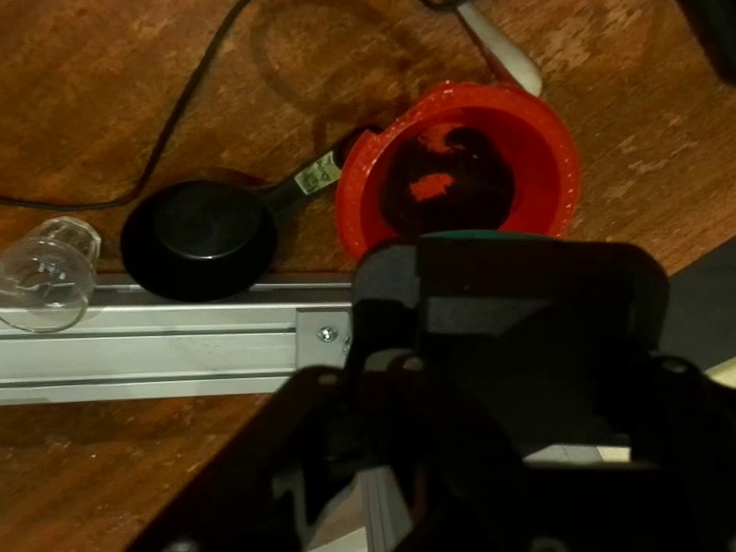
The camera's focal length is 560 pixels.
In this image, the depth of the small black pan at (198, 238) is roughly 37.5cm.
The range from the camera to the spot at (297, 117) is 34.2cm.
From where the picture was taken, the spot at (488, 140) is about 36.1cm away.
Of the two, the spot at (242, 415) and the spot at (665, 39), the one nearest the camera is the spot at (665, 39).
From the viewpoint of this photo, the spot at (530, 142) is 33.6cm away.
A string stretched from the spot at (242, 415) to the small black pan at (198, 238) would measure 17.1cm.
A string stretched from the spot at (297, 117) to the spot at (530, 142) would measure 14.1cm.
